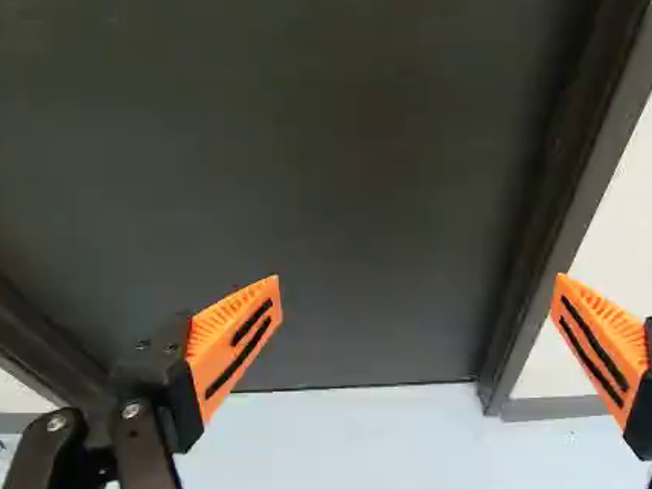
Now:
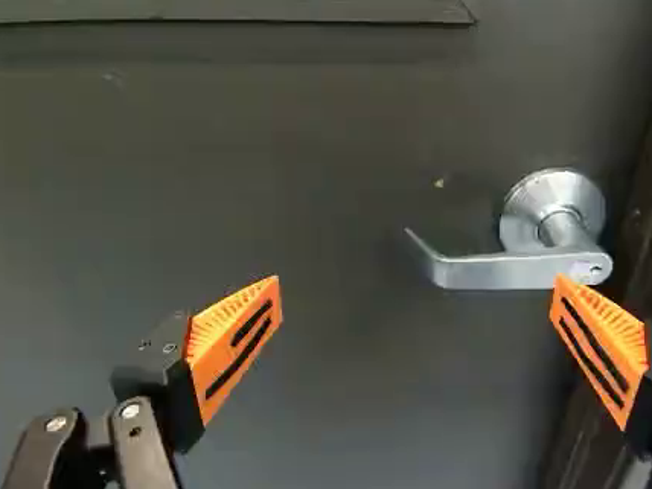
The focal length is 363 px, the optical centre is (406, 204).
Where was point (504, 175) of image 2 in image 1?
out of view
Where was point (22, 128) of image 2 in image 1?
out of view
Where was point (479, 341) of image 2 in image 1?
[479, 43]
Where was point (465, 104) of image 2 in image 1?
out of view
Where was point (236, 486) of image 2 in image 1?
[275, 200]
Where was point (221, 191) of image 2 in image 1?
out of view
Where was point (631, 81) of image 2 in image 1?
out of view
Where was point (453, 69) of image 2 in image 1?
out of view
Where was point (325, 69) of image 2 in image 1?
out of view
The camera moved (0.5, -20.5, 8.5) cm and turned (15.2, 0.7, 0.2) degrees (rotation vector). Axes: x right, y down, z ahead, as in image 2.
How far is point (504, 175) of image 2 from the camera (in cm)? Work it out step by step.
Same point in image 1: out of view, so can't triangulate
Depth ≈ 29.0 cm
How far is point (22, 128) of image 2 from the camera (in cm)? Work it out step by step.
Same point in image 1: out of view, so can't triangulate
Depth ≈ 25.9 cm
